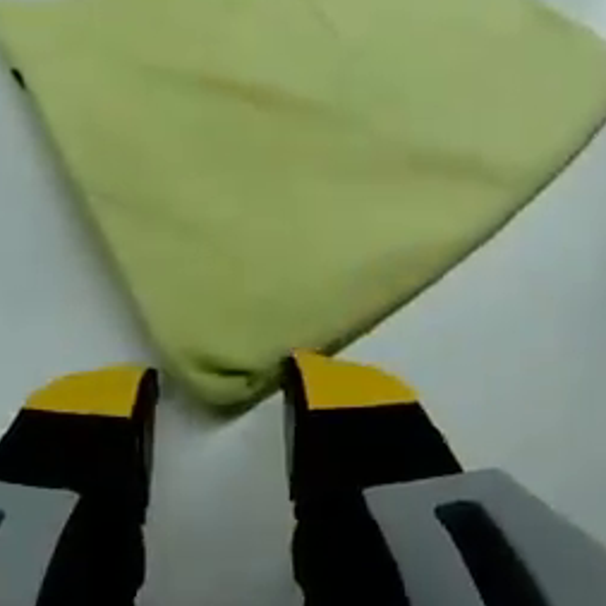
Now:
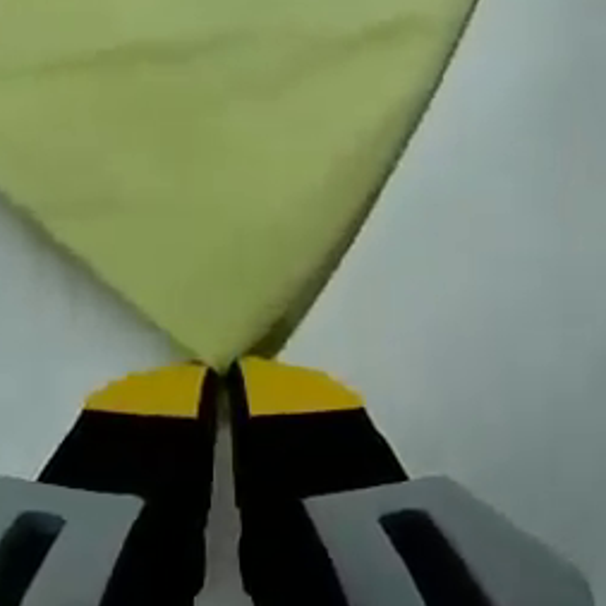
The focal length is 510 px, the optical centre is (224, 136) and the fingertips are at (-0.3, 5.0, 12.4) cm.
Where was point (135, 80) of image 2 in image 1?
[235, 118]
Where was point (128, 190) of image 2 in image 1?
[182, 207]
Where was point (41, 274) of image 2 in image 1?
[75, 253]
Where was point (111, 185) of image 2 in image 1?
[169, 197]
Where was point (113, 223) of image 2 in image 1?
[158, 233]
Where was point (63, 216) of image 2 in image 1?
[114, 207]
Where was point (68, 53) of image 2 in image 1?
[181, 68]
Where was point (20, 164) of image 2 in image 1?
[93, 142]
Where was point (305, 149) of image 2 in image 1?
[365, 241]
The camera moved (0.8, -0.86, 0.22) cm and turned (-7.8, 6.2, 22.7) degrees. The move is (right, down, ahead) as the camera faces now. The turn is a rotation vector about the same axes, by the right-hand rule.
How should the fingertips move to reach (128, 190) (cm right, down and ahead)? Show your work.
In image 1: (182, 207)
Lens distortion: small
Corrected for the turn = (182, 207) rotated by (7.8, -6.2, -22.7) degrees = (145, 161)
Shift in y = 161 - 190 = -29 px
Pixels from centre = 161 - 136 = 25 px
Depth = (focal length × move down - pixels from centre × move ahead) / shift = (510 × (-0.86) - 25 × 0.22) / (-29) = (-438.6 - 5.5) / (-29) = -444.1 / (-29) = 15.3 cm
Right of the camera = (x - centre x) × depth / focal length = (128 - 224) × 15.3 / 510 = -2.9 cm
Down from the camera = (y - centre y) × depth / focal length = (190 - 136) × 15.3 / 510 = 1.6 cm
Offset = (right, down, depth) - fingertips = (-2.9, 1.6, 15.3) - (-0.3, 5.0, 12.4) = (-2.6, -3.4, 2.9) cm
Between the fingers? no
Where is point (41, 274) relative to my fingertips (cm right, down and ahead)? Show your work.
In image 1: (75, 253)
Lens distortion: large, but it mostly cancels out here
Corrected for the turn = (75, 253) rotated by (7.8, -6.2, -22.7) degrees = (64, 245)
Shift in y = 245 - 274 = -29 px
Pixels from centre = 245 - 136 = 109 px
Depth = (focal length × move down - pixels from centre × move ahead) / shift = (510 × (-0.86) - 109 × 0.22) / (-29) = (-438.6 - 23.98) / (-29) = -462.58 / (-29) = 16.0 cm
Right of the camera ≈ -6.2 cm
Down from the camera ≈ 4.7 cm
Offset = (right, down, depth) - fingertips = (-6.2, 4.7, 16.0) - (-0.3, 5.0, 12.4) = (-5.9, -0.3, 3.6) cm
Between the fingers? no
